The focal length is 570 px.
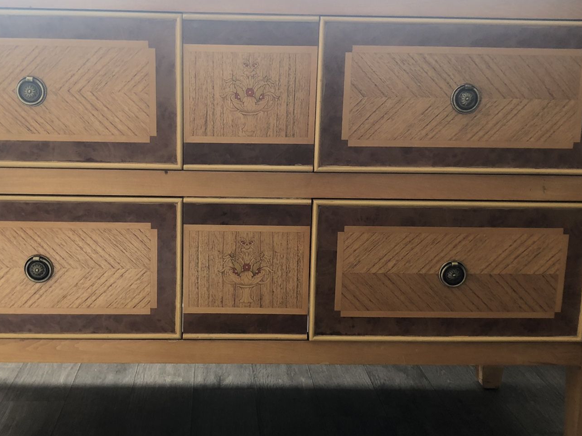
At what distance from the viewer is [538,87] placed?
39.4 inches

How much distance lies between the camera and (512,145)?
102 cm

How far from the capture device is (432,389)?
1547mm

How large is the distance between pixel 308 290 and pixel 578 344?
517 millimetres

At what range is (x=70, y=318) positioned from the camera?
1009 mm

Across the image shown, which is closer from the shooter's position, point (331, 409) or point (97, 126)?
point (97, 126)

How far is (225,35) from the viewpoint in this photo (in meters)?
0.93

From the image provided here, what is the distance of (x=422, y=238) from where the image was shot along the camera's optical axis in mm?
1037

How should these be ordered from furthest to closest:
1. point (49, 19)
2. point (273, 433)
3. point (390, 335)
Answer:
1. point (273, 433)
2. point (390, 335)
3. point (49, 19)

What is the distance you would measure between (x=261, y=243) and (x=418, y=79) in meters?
0.39

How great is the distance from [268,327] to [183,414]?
0.47m

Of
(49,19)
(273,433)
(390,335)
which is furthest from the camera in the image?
(273,433)

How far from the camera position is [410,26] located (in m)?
0.96

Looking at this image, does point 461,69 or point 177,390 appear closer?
point 461,69

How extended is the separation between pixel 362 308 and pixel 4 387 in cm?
98

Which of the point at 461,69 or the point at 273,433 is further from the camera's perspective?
the point at 273,433

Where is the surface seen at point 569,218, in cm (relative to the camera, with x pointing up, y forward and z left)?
(0, 105, -50)

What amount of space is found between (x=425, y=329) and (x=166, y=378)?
765mm

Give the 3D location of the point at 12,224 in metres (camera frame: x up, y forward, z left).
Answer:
(-0.01, 0.96, 0.48)

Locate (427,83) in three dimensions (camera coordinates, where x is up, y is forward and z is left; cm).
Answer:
(23, 98, -23)

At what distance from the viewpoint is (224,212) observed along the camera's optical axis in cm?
99

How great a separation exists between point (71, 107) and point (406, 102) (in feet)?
1.86

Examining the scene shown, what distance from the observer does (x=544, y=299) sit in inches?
42.7
